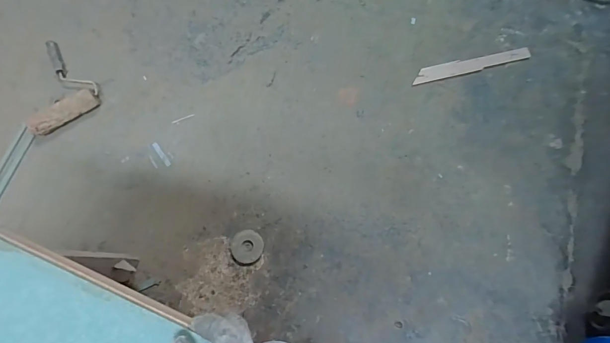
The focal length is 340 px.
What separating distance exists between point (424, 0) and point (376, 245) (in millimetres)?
950

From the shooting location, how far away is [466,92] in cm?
123.2

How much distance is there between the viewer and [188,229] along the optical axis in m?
1.121

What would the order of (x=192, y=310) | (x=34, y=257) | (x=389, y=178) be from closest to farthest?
(x=34, y=257) → (x=192, y=310) → (x=389, y=178)

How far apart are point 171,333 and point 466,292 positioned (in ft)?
3.406

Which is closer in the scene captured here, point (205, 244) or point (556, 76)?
point (205, 244)

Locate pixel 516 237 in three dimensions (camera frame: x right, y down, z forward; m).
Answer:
(0.705, 0.219, 1.127)

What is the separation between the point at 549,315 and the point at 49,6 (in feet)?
7.018

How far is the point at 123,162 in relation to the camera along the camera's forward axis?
3.882ft

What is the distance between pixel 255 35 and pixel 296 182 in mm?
609

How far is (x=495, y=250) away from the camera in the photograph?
1.137 m

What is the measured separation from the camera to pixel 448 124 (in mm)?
1221

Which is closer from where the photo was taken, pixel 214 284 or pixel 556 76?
pixel 214 284

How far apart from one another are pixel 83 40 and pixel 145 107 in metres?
0.382

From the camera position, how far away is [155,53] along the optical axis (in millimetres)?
1293

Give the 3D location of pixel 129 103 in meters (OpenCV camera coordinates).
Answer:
(-0.644, -0.251, 1.246)

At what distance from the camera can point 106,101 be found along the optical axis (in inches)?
48.90

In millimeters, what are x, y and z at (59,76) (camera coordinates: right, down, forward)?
(-911, -351, 1256)

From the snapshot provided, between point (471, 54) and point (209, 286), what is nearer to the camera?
point (209, 286)

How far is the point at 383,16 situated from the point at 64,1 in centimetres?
127.5

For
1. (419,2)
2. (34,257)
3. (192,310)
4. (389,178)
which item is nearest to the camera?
(34,257)

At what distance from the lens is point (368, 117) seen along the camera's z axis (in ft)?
3.983

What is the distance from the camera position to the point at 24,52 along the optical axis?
1.287m
